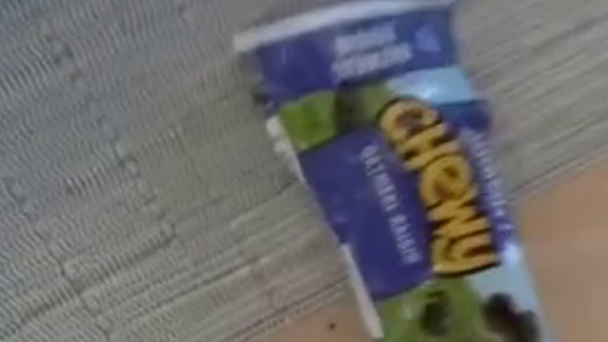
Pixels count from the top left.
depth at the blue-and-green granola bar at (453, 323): 137 mm
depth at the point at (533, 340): 137 mm
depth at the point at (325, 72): 139 mm
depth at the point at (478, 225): 135 mm
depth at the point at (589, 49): 148 mm
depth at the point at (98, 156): 151 mm
